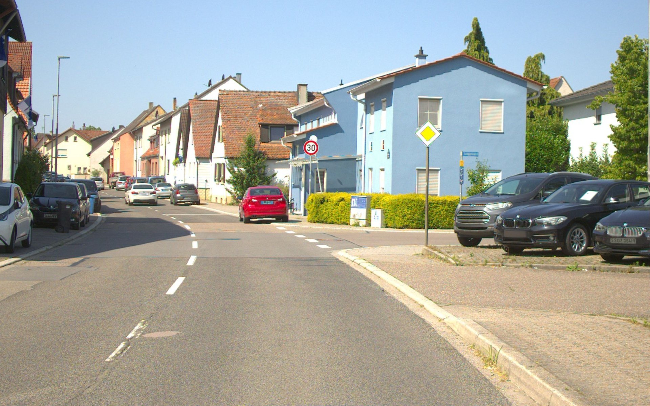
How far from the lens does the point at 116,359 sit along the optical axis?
9953 mm

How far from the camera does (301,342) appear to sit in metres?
11.1

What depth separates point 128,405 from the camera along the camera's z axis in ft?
26.2

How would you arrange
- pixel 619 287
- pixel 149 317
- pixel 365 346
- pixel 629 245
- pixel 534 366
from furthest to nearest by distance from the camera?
1. pixel 629 245
2. pixel 619 287
3. pixel 149 317
4. pixel 365 346
5. pixel 534 366

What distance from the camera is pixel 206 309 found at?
13.9 meters

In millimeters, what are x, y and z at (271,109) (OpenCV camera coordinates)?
(-3515, -6041, 78888)

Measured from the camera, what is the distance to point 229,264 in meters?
21.9

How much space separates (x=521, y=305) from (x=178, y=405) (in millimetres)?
6859

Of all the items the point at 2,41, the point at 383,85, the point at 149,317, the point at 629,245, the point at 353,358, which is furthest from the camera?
the point at 383,85

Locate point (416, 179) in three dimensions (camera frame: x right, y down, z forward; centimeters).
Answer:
(366, -74, 4547)

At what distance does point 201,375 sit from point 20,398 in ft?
4.99

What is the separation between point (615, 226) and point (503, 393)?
12009 mm

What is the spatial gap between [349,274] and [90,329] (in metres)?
7.59

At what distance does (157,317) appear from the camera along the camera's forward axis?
1305 cm

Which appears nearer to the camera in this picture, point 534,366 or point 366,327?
point 534,366

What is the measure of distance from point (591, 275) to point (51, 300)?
8563 mm

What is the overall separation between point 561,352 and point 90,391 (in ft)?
12.6

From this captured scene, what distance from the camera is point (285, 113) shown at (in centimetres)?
7820

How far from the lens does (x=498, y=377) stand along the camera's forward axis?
917 cm

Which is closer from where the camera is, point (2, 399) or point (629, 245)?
point (2, 399)

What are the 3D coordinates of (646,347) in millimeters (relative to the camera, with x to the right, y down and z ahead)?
(2728, 1247, 9789)

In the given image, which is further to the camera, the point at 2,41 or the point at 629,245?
the point at 2,41

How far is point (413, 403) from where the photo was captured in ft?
26.3
